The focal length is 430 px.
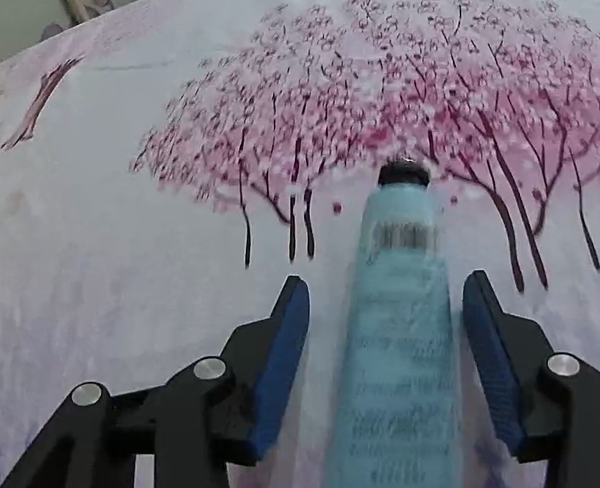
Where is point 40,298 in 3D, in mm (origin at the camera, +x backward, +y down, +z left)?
(-170, 29, 119)

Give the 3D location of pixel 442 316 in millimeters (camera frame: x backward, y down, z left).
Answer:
(-109, 20, -37)

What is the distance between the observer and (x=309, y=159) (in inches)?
6.69

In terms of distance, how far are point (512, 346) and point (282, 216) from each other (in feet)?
0.322

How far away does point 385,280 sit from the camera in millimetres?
114

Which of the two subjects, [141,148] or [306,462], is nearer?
[306,462]

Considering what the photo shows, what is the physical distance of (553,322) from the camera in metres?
0.111

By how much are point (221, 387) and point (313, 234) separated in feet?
0.263

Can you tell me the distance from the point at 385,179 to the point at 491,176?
0.039 metres

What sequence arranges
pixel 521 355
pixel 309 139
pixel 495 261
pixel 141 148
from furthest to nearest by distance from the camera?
1. pixel 141 148
2. pixel 309 139
3. pixel 495 261
4. pixel 521 355

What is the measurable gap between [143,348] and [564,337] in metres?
0.137

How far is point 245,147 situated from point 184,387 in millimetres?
125

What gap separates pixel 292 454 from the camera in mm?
114

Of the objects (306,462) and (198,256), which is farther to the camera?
(198,256)

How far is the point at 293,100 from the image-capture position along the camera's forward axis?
19.3cm

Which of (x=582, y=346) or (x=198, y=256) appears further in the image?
(x=198, y=256)

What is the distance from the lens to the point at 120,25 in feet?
1.018

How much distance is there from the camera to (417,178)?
14.5cm

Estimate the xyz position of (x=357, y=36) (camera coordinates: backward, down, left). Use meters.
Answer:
(-0.210, -0.111, -0.028)

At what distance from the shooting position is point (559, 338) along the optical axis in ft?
0.356

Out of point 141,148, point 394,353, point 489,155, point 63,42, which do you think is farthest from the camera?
point 63,42

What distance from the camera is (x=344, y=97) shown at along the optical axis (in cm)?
18.5

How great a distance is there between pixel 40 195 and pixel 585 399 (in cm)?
25.1
